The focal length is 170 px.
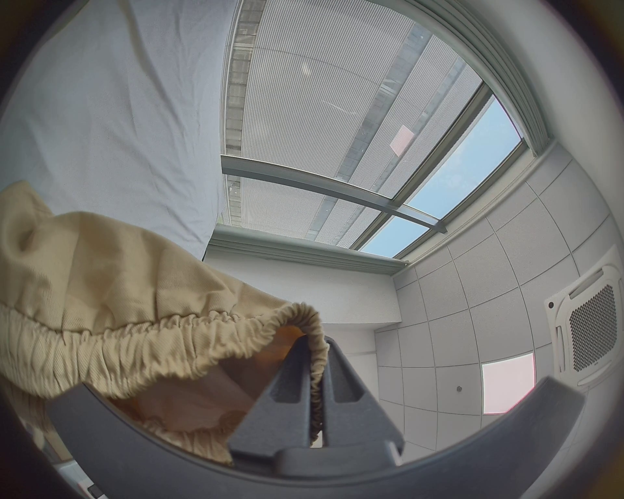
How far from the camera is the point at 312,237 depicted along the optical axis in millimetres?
2058

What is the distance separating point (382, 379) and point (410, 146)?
3.345 meters

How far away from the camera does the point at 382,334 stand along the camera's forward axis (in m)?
2.673

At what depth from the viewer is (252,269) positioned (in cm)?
200.8

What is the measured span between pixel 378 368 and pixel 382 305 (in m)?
1.276

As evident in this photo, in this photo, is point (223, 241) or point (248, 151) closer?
point (248, 151)

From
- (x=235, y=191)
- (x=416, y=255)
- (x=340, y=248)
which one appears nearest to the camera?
(x=235, y=191)

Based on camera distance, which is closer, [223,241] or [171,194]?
[171,194]

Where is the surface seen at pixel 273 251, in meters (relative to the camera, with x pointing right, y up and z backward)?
(-0.453, -0.029, -1.984)

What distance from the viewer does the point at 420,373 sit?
1.758 m

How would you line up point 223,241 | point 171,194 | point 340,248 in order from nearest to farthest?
point 171,194
point 223,241
point 340,248

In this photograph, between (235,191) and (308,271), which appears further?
(308,271)

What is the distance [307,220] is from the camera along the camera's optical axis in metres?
1.796

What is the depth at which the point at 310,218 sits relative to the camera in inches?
69.76

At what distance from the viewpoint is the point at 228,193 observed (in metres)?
1.404

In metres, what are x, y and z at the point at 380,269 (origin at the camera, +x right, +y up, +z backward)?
(1.081, -0.308, -2.523)

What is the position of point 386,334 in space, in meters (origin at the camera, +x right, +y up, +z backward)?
(1.291, -1.462, -2.564)

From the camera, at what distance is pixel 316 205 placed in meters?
1.617

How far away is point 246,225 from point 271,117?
1135mm

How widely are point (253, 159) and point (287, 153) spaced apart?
0.943ft

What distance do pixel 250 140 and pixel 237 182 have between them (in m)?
0.374

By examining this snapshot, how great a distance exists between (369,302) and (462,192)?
6.298ft

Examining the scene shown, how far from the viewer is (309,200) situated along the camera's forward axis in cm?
156.1
